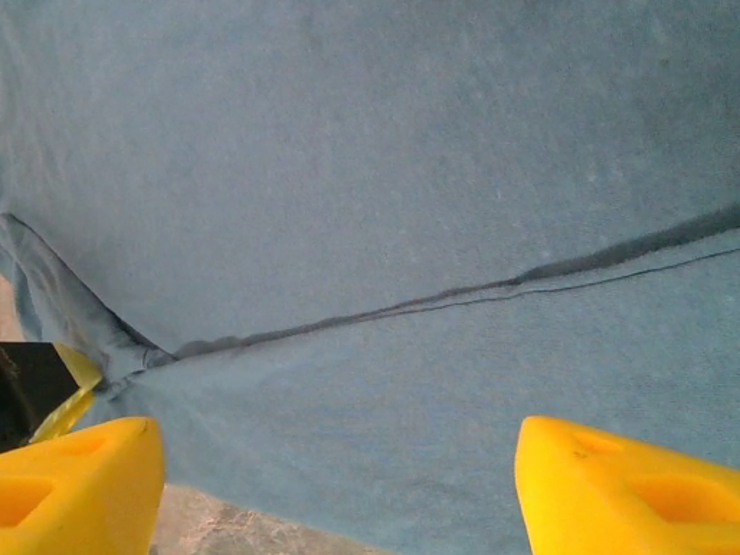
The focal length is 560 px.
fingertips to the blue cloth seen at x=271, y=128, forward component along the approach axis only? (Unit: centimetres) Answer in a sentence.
Along the gripper's pointing direction, the blue cloth seen at x=271, y=128 lies ahead of the fingertips by 15.5 centimetres.

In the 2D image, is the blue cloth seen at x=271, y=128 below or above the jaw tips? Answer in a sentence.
In the 2D image, the blue cloth seen at x=271, y=128 is above the jaw tips.

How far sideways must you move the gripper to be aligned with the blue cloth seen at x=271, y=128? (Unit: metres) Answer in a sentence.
Seen from the wrist camera, the blue cloth seen at x=271, y=128 is offset from the fingertips by 0.027 metres left.

